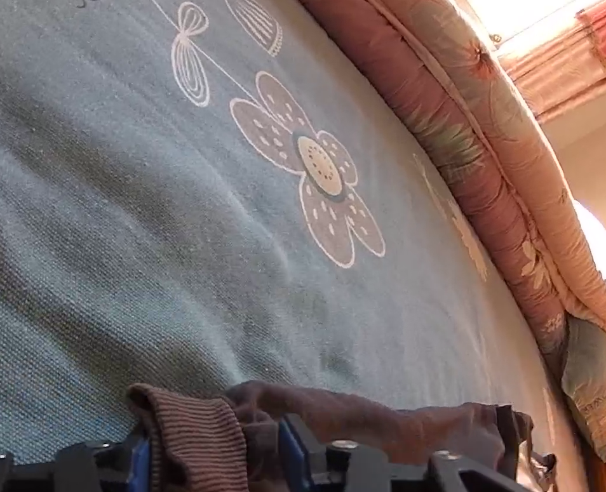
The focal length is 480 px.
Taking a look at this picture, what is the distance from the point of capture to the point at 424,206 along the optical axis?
57.9 cm

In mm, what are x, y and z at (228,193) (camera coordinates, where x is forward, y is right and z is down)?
(232, -36, -26)

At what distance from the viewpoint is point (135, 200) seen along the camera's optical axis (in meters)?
0.18

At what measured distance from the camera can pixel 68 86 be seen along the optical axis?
0.18m

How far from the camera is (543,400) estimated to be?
0.80m

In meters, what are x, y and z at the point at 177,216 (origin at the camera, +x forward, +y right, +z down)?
(0.193, -0.052, -0.013)

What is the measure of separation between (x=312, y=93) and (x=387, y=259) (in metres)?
0.18

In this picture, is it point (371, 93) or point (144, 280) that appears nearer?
point (144, 280)

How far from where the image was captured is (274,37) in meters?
0.44

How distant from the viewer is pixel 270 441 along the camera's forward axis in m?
0.15

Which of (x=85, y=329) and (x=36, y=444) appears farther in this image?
(x=85, y=329)

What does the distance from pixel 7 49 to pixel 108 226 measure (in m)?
0.10

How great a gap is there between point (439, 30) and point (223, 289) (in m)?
0.68

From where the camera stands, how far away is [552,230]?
909 mm

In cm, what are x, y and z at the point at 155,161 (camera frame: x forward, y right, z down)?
(19.5, -6.2, -3.7)

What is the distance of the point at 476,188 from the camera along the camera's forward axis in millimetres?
840

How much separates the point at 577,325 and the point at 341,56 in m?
0.87

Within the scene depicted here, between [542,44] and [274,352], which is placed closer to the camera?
[274,352]

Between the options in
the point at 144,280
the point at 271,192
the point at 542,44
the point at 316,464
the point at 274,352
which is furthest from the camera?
the point at 542,44

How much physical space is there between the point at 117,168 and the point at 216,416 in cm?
10.5

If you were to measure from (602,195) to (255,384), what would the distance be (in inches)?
94.02

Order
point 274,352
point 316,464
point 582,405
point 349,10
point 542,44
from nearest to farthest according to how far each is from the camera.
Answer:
point 316,464 → point 274,352 → point 349,10 → point 582,405 → point 542,44

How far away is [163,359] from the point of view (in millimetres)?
158
